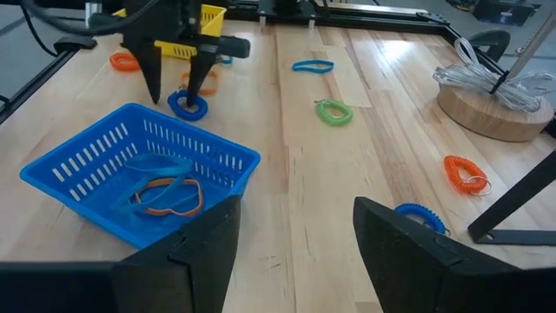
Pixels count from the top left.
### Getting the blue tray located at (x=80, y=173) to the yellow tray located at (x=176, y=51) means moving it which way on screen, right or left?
right

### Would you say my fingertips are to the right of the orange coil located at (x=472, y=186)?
no

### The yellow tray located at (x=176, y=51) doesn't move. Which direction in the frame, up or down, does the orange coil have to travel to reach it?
up

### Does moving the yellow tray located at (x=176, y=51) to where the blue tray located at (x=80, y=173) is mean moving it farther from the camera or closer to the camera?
closer

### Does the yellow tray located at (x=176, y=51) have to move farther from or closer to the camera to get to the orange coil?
closer

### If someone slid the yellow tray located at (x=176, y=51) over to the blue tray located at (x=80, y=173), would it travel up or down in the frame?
down

